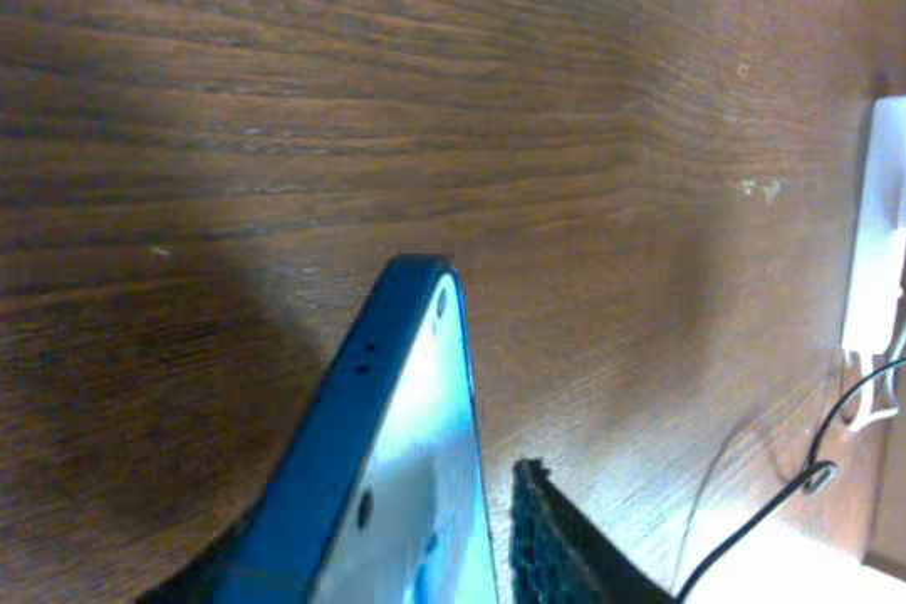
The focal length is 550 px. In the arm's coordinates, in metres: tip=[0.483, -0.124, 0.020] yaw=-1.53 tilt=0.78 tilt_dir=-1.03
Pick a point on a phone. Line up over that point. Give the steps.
Phone: pixel (393, 453)
Going straight down, the gripper lands at: (423, 496)
Gap right in the image ≈ -0.018 m
Gap up in the image ≈ 0.018 m
Image right, in the arm's axes = (cos(yaw), sin(yaw)) = (cos(-1.53), sin(-1.53)) = (0.041, -0.999)
Image up, in the arm's axes = (-sin(yaw), cos(yaw)) = (0.999, 0.041)
Move = gap right * image right + gap up * image up = -0.018 * (0.041, -0.999) + 0.018 * (0.999, 0.041) = (0.017, 0.019) m
Goal = tip + move = (0.483, -0.124) + (0.017, 0.019) = (0.500, -0.105) m
Length of the move = sqrt(0.017^2 + 0.019^2) = 0.025 m
Lined up already (within 0.02 m)? 0.025 >= 0.02, so no
